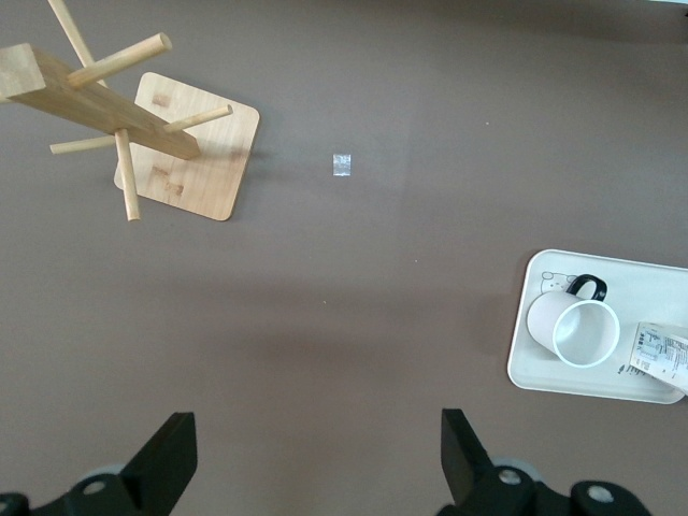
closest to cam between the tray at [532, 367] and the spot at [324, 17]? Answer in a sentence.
The spot at [324, 17] is in front.
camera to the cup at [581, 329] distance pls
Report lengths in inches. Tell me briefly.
Close to 24.7 inches.
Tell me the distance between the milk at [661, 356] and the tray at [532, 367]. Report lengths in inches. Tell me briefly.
approx 7.1 inches
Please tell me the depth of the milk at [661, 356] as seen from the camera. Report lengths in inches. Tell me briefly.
Around 23.8 inches.
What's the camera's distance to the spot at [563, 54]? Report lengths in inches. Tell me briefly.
Around 23.0 inches.
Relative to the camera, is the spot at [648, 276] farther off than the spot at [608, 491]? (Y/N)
Y
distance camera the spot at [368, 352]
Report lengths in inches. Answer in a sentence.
That's 24.4 inches.
